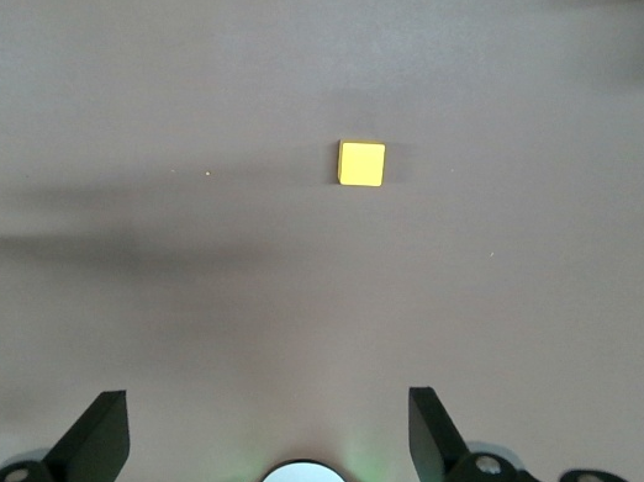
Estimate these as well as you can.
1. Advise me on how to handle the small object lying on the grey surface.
Center the fingers over it, line them up with two opposite flat sides, and close gently so it doesn't slip or twist.
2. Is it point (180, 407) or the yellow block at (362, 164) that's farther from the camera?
point (180, 407)
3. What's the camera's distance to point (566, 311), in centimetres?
68.0
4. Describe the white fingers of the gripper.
The gripper's fingers aren't white; they are black or very dark grey.
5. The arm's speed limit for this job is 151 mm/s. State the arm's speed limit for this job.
The arm's speed limit for this job is 151 mm/s.
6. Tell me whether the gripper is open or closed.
The gripper is open, with its two dark fingers spread wide apart.
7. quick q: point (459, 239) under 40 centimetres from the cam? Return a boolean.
False
